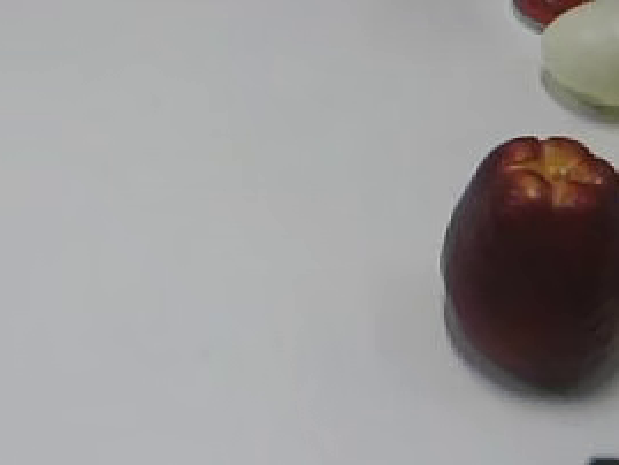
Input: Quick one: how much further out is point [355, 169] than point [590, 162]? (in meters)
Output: 0.111 metres
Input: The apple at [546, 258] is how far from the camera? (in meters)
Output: 0.386 metres
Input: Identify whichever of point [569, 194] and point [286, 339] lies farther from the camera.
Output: point [286, 339]
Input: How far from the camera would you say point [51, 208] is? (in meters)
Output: 0.495 metres
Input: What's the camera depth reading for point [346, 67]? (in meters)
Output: 0.556 metres
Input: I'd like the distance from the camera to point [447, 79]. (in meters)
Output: 0.549 metres
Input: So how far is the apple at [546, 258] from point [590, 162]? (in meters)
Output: 0.038 metres
